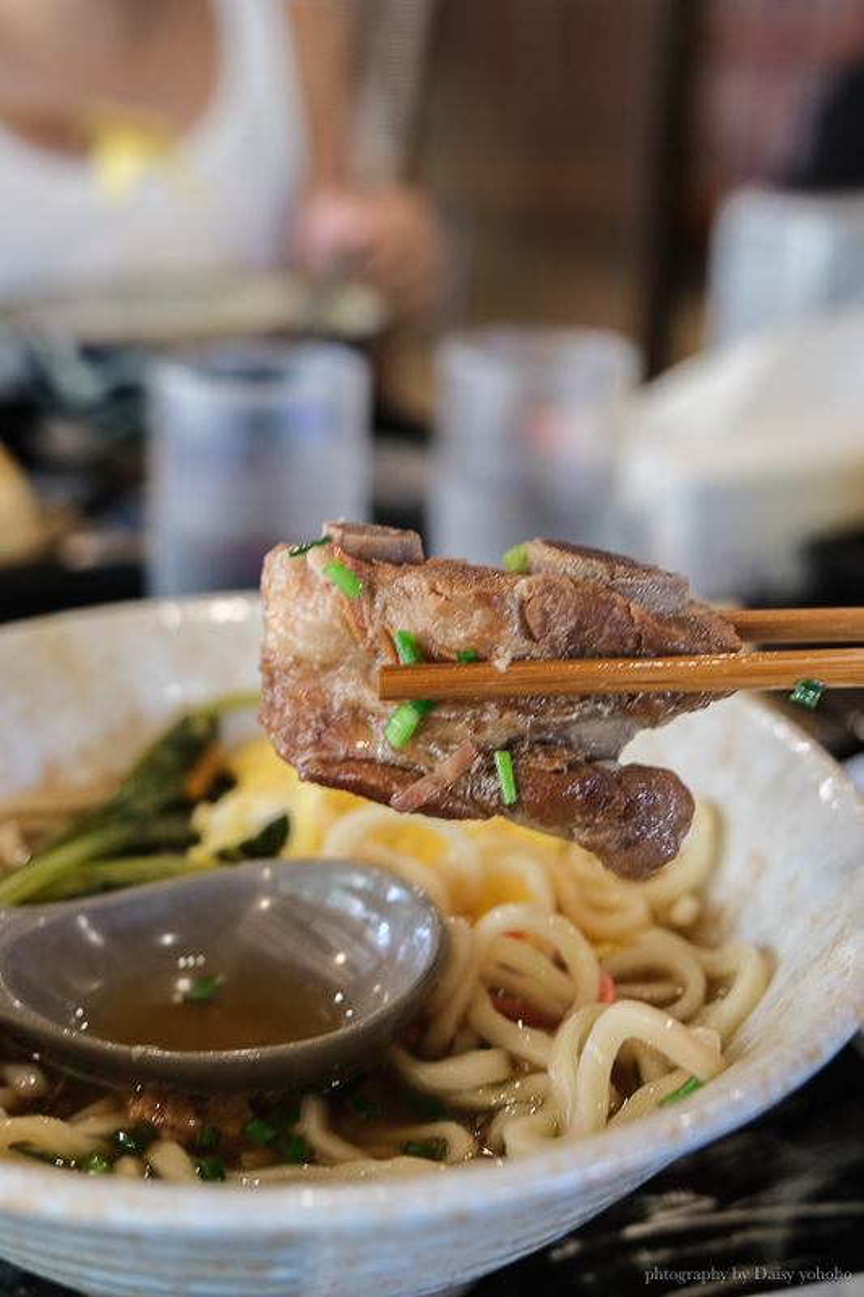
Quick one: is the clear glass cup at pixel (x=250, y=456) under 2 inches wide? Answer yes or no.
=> No.
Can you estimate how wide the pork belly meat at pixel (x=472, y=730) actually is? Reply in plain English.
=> Around 2.0 inches, I'd say.
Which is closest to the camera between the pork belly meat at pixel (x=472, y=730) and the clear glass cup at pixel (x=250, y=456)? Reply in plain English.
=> The pork belly meat is closer.
